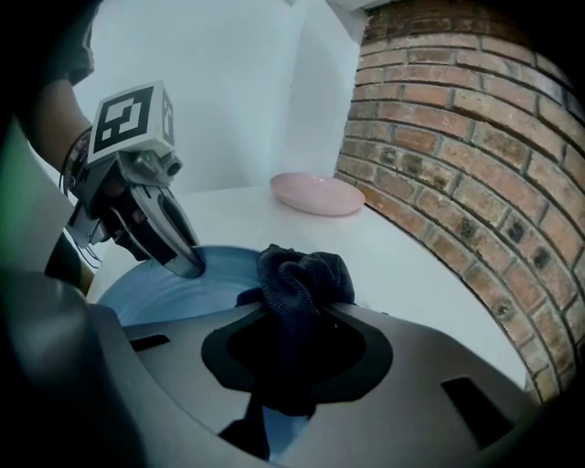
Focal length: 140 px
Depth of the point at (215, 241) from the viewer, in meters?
0.193 meters

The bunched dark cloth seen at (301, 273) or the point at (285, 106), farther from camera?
The point at (285, 106)

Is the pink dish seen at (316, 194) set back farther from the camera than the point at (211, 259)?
Yep

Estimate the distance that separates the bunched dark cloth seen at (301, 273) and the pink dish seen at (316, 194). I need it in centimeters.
32.0 centimeters

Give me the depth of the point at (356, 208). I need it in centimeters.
28.2 centimeters

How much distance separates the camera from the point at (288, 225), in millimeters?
247 millimeters

